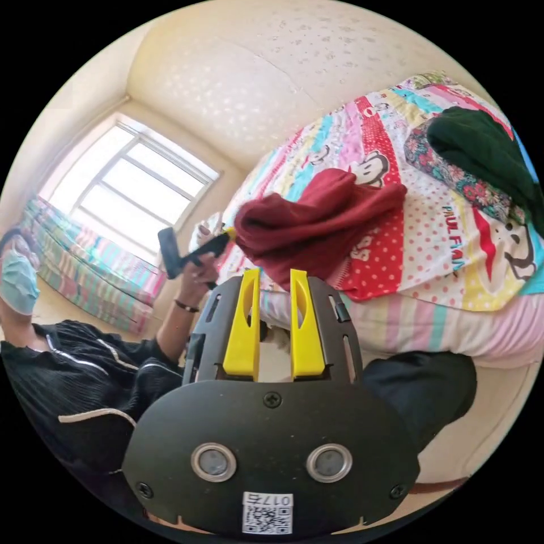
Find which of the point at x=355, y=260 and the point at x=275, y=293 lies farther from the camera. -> point at x=275, y=293
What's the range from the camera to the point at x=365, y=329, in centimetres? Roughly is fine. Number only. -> 23
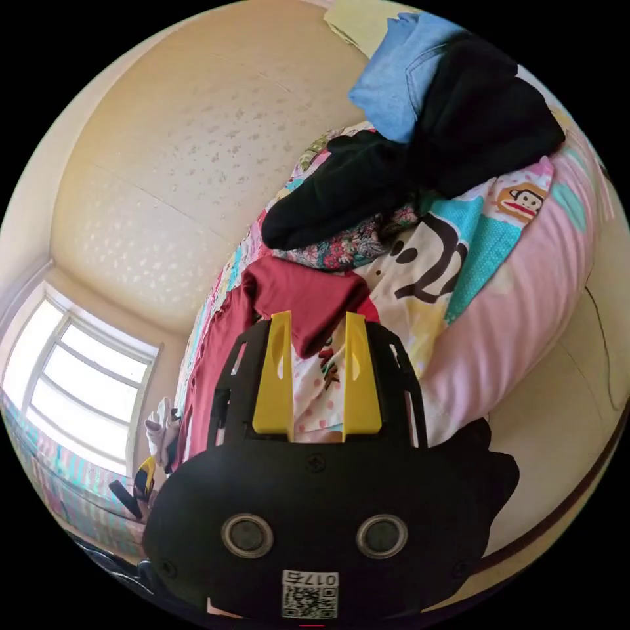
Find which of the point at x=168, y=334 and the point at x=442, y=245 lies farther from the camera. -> point at x=168, y=334
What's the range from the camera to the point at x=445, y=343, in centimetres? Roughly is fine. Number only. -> 13
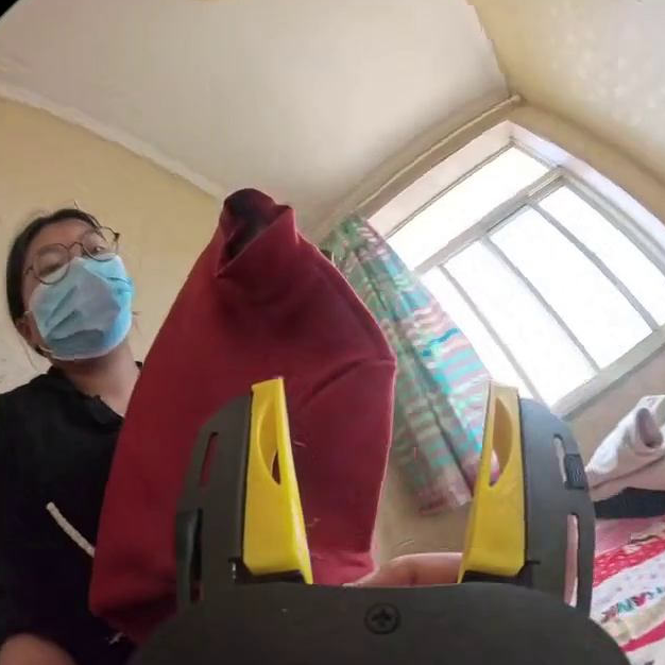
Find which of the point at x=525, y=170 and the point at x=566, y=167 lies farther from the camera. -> point at x=525, y=170
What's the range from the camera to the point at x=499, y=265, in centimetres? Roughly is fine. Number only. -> 190
